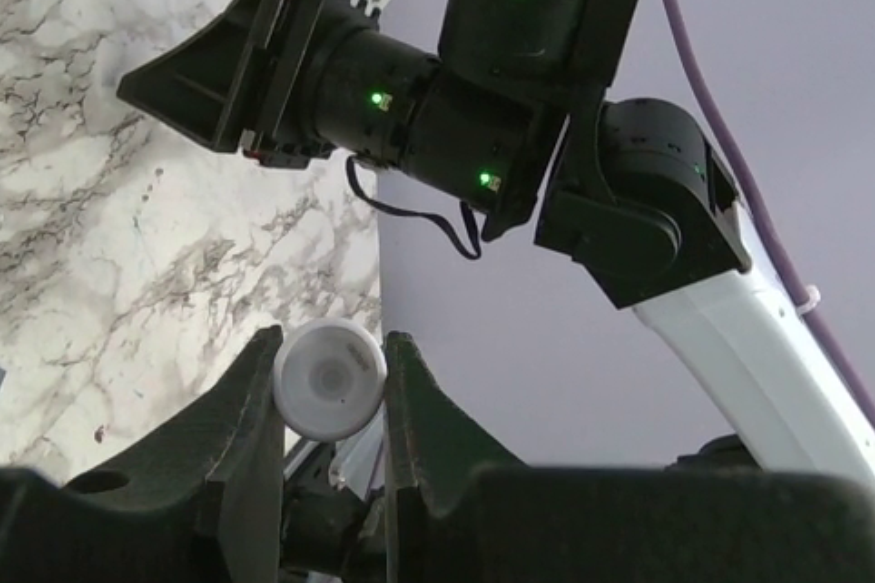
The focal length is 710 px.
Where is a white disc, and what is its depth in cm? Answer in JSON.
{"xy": [329, 364], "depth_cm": 12.1}
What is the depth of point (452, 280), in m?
0.830
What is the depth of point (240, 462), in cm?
8.2
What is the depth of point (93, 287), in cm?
38.7
